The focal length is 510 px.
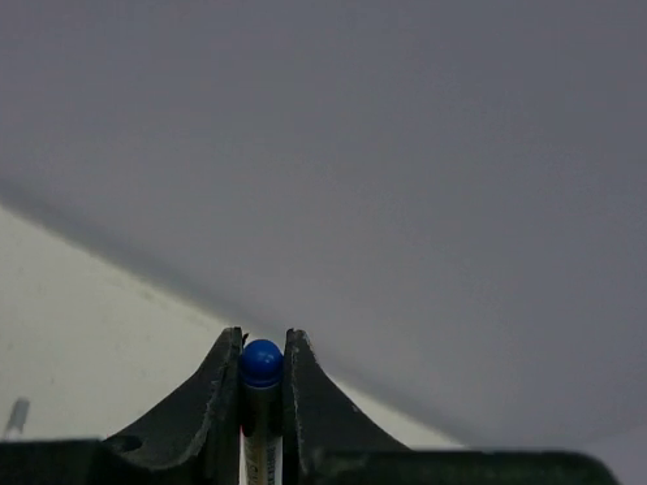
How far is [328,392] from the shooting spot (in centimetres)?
9.9

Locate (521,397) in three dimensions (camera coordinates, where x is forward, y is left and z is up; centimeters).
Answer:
(78.7, -30.6, -24.0)

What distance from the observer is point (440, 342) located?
712mm

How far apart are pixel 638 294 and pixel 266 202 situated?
45.1 centimetres

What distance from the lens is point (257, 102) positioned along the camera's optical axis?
0.484m

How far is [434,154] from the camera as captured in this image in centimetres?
50.4

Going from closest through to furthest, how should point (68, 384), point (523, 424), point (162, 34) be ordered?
point (162, 34)
point (68, 384)
point (523, 424)

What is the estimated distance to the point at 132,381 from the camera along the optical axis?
546 millimetres

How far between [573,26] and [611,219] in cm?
21.9

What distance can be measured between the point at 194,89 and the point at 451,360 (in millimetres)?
513

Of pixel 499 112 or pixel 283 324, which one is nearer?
pixel 499 112

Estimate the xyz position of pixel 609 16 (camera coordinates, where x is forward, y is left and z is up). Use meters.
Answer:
(0.402, -0.220, 0.174)

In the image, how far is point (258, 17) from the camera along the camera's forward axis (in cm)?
43.1

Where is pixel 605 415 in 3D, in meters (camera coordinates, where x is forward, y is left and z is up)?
(0.796, -0.442, -0.271)

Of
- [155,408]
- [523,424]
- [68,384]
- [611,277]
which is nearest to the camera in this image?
[155,408]

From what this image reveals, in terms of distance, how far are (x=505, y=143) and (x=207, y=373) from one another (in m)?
0.445

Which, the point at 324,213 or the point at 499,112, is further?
the point at 324,213

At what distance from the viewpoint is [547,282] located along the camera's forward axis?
2.006 ft

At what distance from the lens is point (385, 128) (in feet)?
1.611

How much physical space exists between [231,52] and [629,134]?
0.366 meters

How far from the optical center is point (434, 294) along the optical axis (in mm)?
644

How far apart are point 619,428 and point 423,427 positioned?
31.6 cm

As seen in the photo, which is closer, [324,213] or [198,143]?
[198,143]
